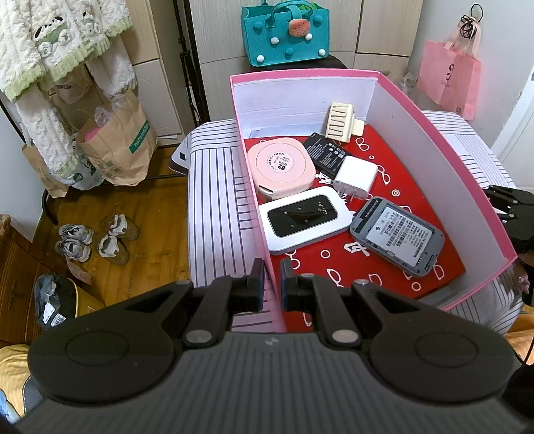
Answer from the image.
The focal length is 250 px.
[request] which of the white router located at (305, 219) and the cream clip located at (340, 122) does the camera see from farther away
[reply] the cream clip
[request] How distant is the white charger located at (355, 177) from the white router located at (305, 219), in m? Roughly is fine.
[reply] approx. 0.08 m
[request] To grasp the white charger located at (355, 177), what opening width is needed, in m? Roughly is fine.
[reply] approx. 0.04 m
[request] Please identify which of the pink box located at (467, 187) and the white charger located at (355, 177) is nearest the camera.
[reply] the pink box
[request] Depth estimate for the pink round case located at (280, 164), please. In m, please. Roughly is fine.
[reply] approx. 0.28 m
